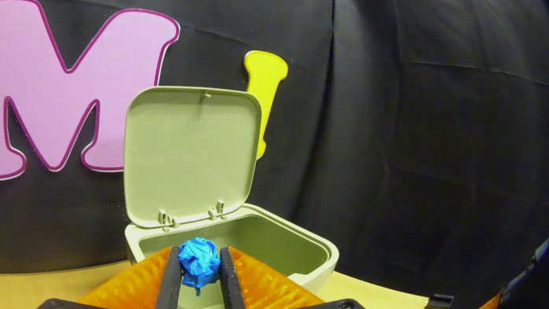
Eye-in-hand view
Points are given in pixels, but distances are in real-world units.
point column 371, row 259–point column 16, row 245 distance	1075mm
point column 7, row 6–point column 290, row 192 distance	906mm
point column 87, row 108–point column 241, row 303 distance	355mm
